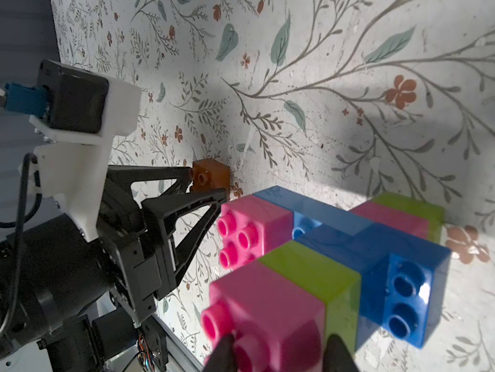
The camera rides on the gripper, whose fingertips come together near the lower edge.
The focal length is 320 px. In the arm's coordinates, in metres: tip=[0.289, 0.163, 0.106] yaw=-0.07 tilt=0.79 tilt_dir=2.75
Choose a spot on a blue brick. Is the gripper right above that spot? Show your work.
Blue brick: at (313, 213)
Going straight down, the gripper lands at: (287, 351)
Gap right in the picture ≈ -0.031 m (measured in the arm's xy plane; from this camera angle, the point appears right of the landing spot)
Gap up in the picture ≈ 0.019 m
Picture right, in the arm's axes = (cos(yaw), sin(yaw)) = (cos(-0.07), sin(-0.07)) = (0.998, -0.070)
Picture up, in the arm's axes = (-sin(yaw), cos(yaw)) = (0.070, 0.998)
Move = gap right * picture right + gap up * picture up = -0.031 * (0.998, -0.070) + 0.019 * (0.070, 0.998) = (-0.030, 0.021) m
Goal = tip + move = (0.289, 0.163) + (-0.030, 0.021) = (0.259, 0.184) m
Distance to move = sqrt((-0.030)^2 + 0.021^2) = 0.037 m
Lined up (within 0.02 m)? 0.037 >= 0.02, so no
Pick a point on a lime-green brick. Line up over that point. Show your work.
Lime-green brick: at (328, 281)
Going straight down, the gripper lands at: (287, 351)
Gap right in the picture ≈ 0.003 m
Gap up in the picture ≈ 0.016 m
Picture right, in the arm's axes = (cos(yaw), sin(yaw)) = (cos(-0.07), sin(-0.07)) = (0.998, -0.070)
Picture up, in the arm's axes = (-sin(yaw), cos(yaw)) = (0.070, 0.998)
Move = gap right * picture right + gap up * picture up = 0.003 * (0.998, -0.070) + 0.016 * (0.070, 0.998) = (0.004, 0.016) m
Goal = tip + move = (0.289, 0.163) + (0.004, 0.016) = (0.293, 0.179) m
Distance to move = sqrt(0.004^2 + 0.016^2) = 0.016 m
Lined up to begin with (within 0.02 m)? 0.016 < 0.02, so yes
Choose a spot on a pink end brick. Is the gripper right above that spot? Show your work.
Pink end brick: at (255, 223)
Going straight down, the gripper lands at: (287, 351)
Gap right in the picture ≈ -0.046 m
Gap up in the picture ≈ 0.016 m
Picture right, in the arm's axes = (cos(yaw), sin(yaw)) = (cos(-0.07), sin(-0.07)) = (0.998, -0.070)
Picture up, in the arm's axes = (-sin(yaw), cos(yaw)) = (0.070, 0.998)
Move = gap right * picture right + gap up * picture up = -0.046 * (0.998, -0.070) + 0.016 * (0.070, 0.998) = (-0.045, 0.019) m
Goal = tip + move = (0.289, 0.163) + (-0.045, 0.019) = (0.244, 0.182) m
Distance to move = sqrt((-0.045)^2 + 0.019^2) = 0.049 m
Lined up (within 0.02 m)? 0.049 >= 0.02, so no
